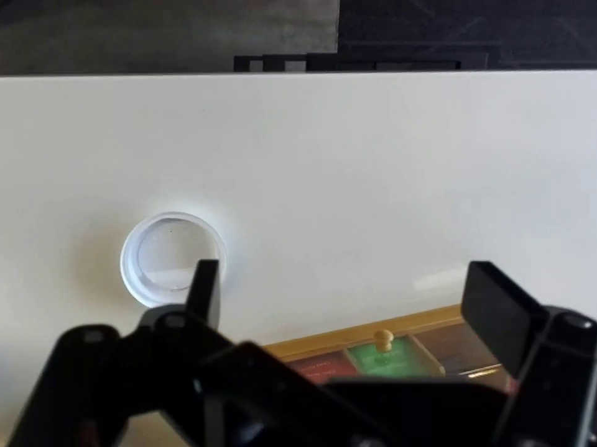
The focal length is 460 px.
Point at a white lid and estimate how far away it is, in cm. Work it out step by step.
Location: (173, 239)
Edges: (125, 283), (215, 231)
Size in pixels = √((215 − 125)² + (283 − 231)²) = 104 px
True size ≈ 9.3 cm
Depth = focal length × true size ÷ size in pixels = 460 × 9.3 ÷ 104 = 41.1 cm
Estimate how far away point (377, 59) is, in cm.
128.1
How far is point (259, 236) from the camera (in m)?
0.42
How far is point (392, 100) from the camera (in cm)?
40.7
